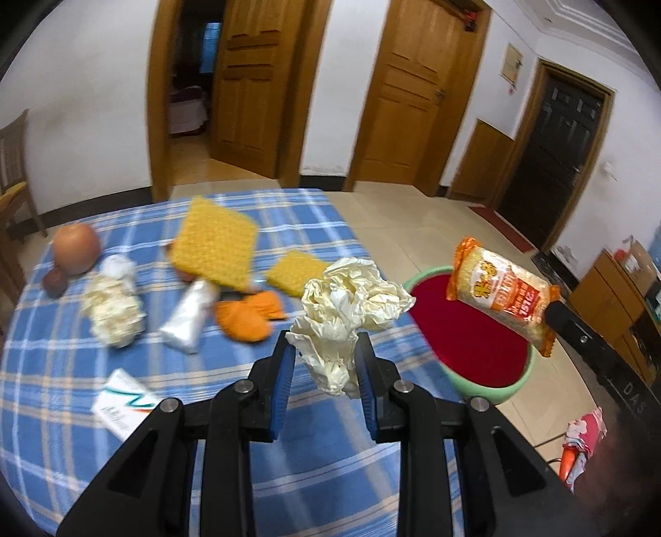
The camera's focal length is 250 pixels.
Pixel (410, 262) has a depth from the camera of 1331 millimetres.
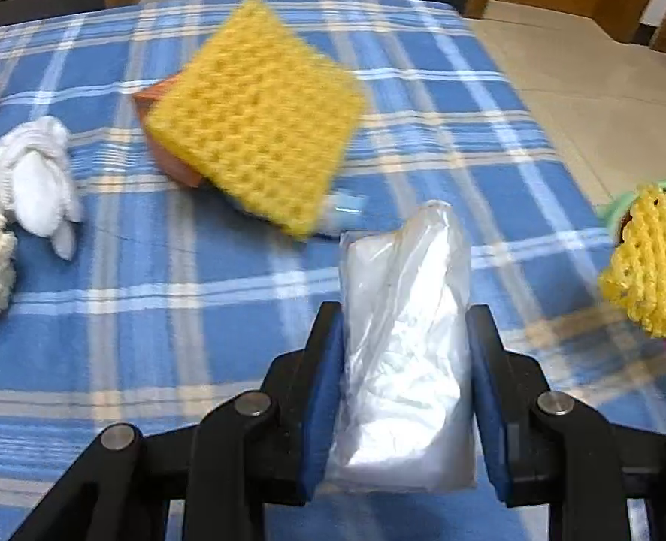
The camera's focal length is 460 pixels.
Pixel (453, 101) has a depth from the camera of 288 millimetres.
